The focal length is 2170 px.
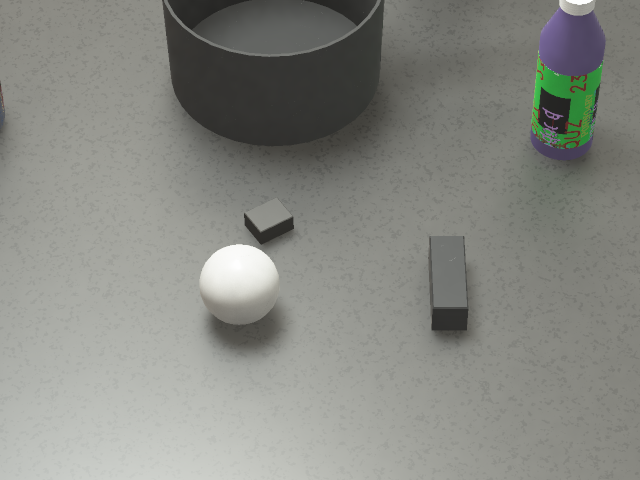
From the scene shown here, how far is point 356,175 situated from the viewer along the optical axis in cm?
192.6

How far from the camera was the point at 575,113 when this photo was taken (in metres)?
1.893

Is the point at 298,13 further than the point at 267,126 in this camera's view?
Yes

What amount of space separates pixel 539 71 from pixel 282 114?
229 mm

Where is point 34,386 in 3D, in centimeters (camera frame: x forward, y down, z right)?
(177.5, 12.0, -23.3)

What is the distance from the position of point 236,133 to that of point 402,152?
0.491ft

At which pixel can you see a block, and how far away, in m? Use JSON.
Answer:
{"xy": [448, 283], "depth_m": 1.804}

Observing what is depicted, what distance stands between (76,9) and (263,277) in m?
0.428

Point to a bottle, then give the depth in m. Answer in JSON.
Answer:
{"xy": [568, 81], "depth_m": 1.862}

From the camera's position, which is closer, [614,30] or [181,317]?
[181,317]

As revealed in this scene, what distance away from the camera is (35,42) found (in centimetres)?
203.9

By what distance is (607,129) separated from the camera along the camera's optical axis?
1.962 m

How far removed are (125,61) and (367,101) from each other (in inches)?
9.15

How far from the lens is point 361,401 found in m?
1.763

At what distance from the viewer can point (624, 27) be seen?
2049mm

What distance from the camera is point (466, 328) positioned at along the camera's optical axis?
1.808 m

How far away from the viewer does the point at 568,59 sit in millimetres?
1844

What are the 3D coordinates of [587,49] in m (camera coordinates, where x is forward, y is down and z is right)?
(1.841, -0.162, 0.227)
